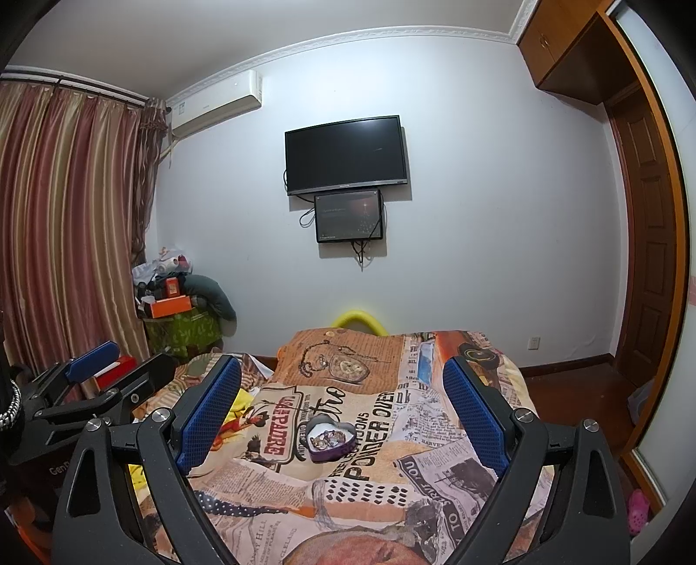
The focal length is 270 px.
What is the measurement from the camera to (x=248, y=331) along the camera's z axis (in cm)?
191.3

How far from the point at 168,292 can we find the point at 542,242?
7.888 feet

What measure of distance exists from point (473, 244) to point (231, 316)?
172.2 centimetres

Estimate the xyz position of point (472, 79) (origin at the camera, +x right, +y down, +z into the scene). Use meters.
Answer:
(0.898, -1.401, 1.236)

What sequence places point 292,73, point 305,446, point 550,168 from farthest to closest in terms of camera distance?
point 292,73
point 550,168
point 305,446

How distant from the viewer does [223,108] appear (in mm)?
1555

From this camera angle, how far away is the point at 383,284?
162.9 cm

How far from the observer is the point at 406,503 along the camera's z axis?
0.28 metres

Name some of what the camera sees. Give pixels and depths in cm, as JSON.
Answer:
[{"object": "heart-shaped box", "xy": [329, 438], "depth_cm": 46.3}, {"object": "television", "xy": [345, 154], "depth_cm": 146.9}, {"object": "bedspread", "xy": [391, 478], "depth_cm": 34.2}]

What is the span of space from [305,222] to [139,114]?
189.8cm

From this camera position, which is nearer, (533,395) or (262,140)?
(533,395)

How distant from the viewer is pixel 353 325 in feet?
5.53

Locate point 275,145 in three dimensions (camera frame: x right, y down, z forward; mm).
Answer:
(-440, -972, 1627)

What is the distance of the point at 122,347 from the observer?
4.673ft

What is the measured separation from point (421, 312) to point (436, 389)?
0.99 metres

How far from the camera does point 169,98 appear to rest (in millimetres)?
1674

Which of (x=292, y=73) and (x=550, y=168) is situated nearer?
(x=550, y=168)

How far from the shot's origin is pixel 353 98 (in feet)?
4.77
